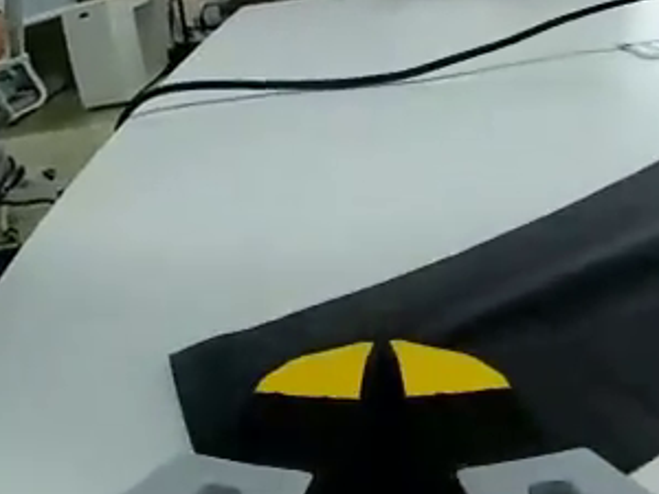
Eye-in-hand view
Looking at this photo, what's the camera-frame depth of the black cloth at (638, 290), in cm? 12.7 centimetres
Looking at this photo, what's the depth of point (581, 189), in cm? 17.9 centimetres
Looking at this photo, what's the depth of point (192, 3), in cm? 351.7 centimetres
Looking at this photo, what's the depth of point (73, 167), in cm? 221.3 centimetres
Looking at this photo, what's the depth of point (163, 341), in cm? 14.8 centimetres
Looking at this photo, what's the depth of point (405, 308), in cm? 14.5 centimetres
